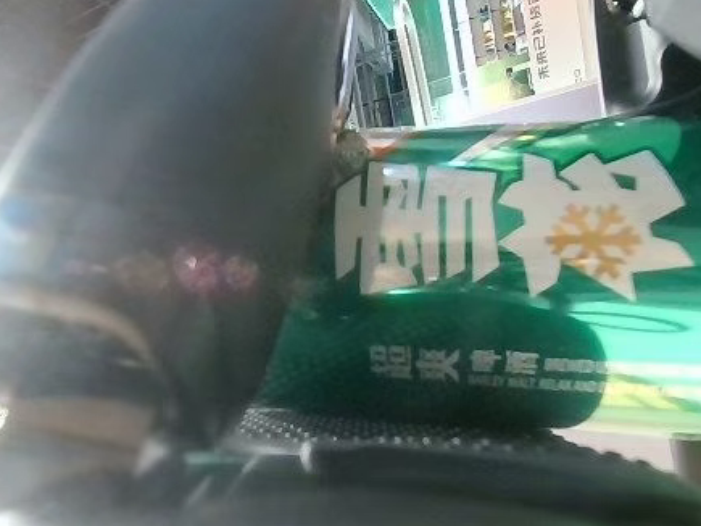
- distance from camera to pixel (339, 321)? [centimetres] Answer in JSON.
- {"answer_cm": 6.2}
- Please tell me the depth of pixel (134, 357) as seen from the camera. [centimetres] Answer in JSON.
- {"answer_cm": 4.6}
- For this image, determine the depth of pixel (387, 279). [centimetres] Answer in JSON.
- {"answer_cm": 6.2}
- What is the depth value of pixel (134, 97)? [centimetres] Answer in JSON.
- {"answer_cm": 5.0}
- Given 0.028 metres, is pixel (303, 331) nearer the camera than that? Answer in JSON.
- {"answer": false}
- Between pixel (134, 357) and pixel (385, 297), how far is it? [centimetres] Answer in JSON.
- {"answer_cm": 3.0}
